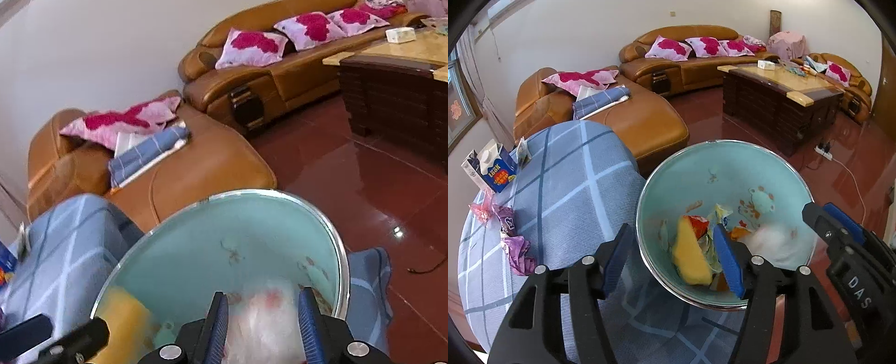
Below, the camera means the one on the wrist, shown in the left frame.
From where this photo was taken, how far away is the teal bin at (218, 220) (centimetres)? About 28.5 cm.
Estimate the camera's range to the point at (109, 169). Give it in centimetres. The depth is 121.4 cm.
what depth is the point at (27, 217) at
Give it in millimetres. Close to 2225 mm.
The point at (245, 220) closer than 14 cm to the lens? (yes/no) No.
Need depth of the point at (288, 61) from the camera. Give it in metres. The depth is 1.851 m.
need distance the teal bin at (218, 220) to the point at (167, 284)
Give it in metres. I'd say 0.090 m.
